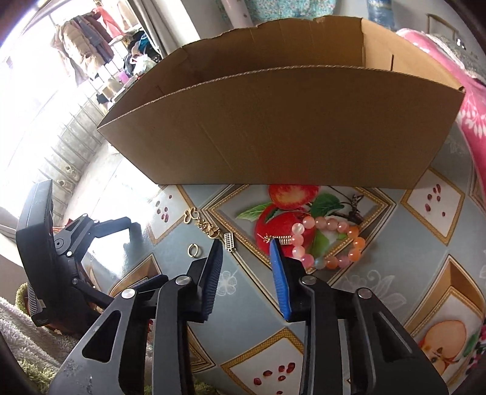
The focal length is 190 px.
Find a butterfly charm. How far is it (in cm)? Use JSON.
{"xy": [213, 232], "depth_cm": 17.2}
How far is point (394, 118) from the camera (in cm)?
7.6
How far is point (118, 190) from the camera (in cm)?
26.5
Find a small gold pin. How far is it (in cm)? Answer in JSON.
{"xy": [286, 240], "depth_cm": 14.9}
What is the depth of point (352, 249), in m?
0.124
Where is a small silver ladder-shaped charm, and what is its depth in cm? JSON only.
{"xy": [229, 242], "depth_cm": 16.4}
